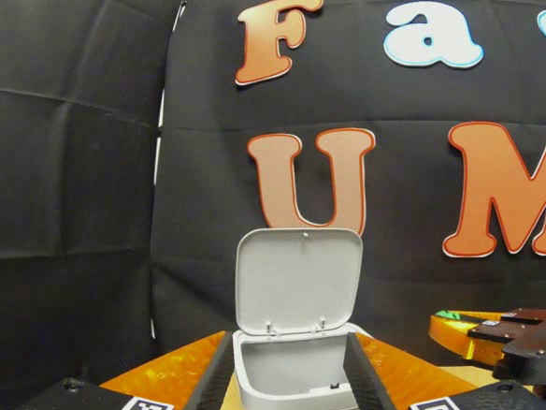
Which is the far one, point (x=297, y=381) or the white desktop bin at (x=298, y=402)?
Point (x=297, y=381)
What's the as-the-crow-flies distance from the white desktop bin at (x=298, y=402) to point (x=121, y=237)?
About 69.4 cm
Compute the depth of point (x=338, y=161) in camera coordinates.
About 67.7 cm
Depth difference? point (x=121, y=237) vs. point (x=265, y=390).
About 28.8 cm
